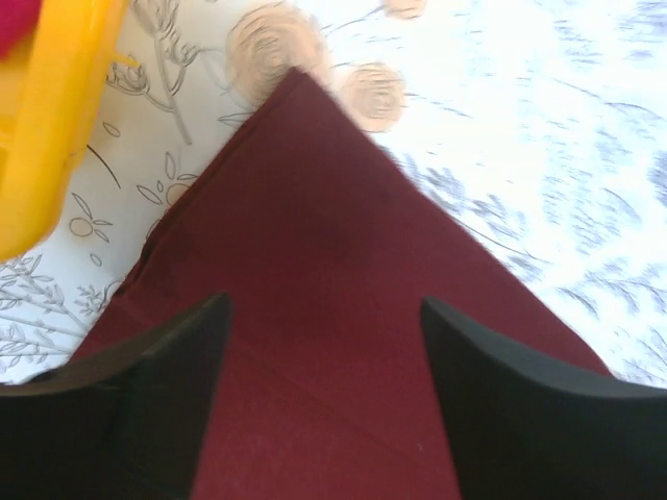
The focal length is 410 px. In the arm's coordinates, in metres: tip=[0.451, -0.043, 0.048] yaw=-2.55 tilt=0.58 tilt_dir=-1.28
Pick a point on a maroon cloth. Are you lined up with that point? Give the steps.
Maroon cloth: at (302, 221)
Going straight down, the gripper lands at: (307, 269)
Error right in the picture ≈ -0.002 m
Error up in the picture ≈ 0.022 m
Picture right, in the arm's axes = (cos(yaw), sin(yaw)) = (cos(-2.55), sin(-2.55)) = (-0.830, -0.558)
Picture up, in the arm's axes = (-sin(yaw), cos(yaw)) = (0.558, -0.830)
Move = error right × picture right + error up × picture up = -0.002 × (-0.830, -0.558) + 0.022 × (0.558, -0.830) = (0.014, -0.017) m
Target = tip + move = (0.451, -0.043) + (0.014, -0.017) = (0.465, -0.060) m
Length of the move = √(0.014² + (-0.017)²) = 0.022 m
Lined up (within 0.02 m)? 0.022 ≥ 0.02, so no
